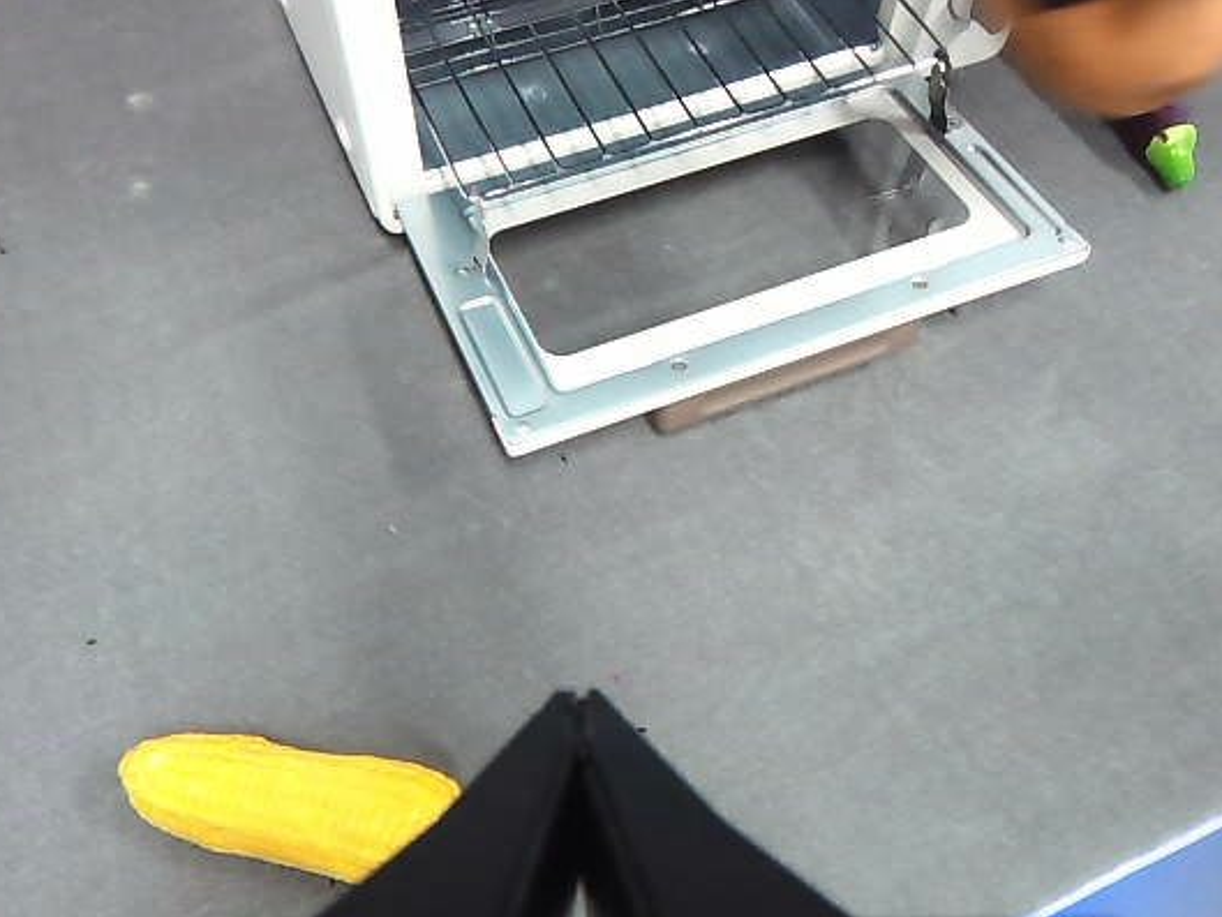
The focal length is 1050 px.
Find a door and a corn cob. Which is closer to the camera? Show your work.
Door: at (744, 271), depth ≈ 54.6 cm
Corn cob: at (285, 802), depth ≈ 37.2 cm
Depths: 37.2 < 54.6
Closer: corn cob
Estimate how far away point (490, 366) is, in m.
0.454
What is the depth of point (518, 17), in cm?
59.9
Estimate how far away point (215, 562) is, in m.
0.466
